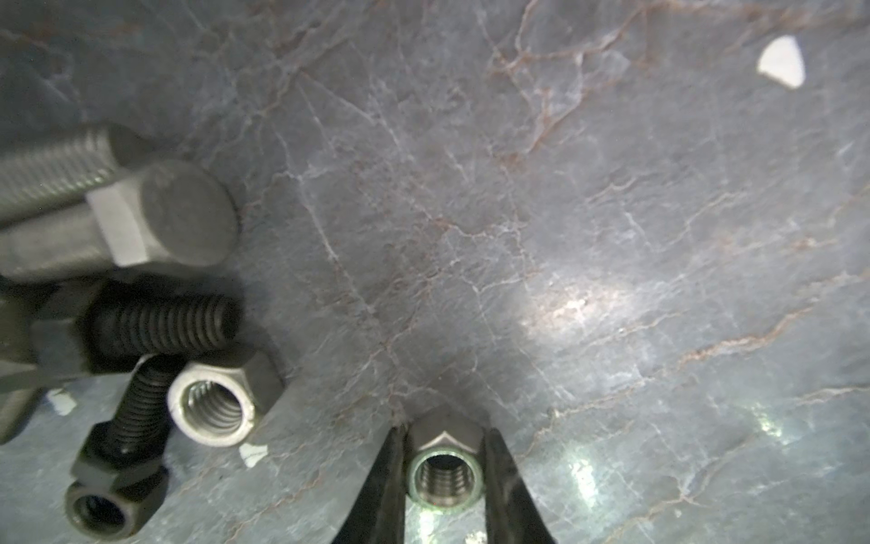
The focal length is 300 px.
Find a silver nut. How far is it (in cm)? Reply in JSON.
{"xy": [204, 397], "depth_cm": 8.6}
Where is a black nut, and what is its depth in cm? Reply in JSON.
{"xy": [110, 514], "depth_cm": 9.6}
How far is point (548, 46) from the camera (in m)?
0.071
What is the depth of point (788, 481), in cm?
10.2
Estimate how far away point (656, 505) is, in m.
0.105
